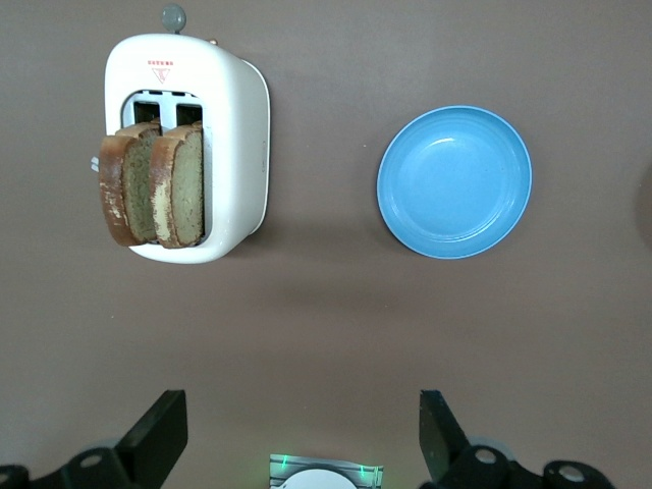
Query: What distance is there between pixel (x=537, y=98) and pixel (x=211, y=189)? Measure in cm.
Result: Roughly 41.8cm.
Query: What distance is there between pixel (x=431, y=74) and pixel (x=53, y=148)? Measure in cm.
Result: Roughly 52.6cm.
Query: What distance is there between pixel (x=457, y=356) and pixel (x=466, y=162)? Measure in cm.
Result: Roughly 29.1cm.
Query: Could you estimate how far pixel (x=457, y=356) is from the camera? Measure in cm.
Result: Looks like 60.4cm.
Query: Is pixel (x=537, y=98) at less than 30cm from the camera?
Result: No
